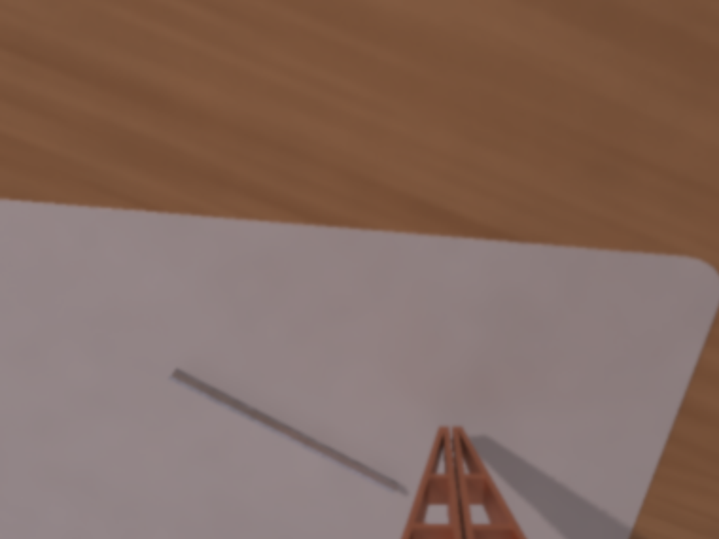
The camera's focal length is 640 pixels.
Question: Please tell me the depth of the point at [309, 517] as seen from the camera. Answer in cm. Format: JSON
Answer: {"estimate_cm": 21.1}

Question: Give me the range from the camera to the point at [101, 284]. Answer in cm. Format: JSON
Answer: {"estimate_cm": 16.4}

Question: distance from camera to the point at [521, 519] (cm)? Format: JSON
Answer: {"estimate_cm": 18.5}

Question: Depth-wise, which is further back, the point at [322, 458] or the point at [125, 524]? Format: JSON
Answer: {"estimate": "point at [125, 524]"}

Question: What's the length of the vector from the point at [101, 284] to the point at [521, 519] (cm)? Format: JSON
Answer: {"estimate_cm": 13.5}

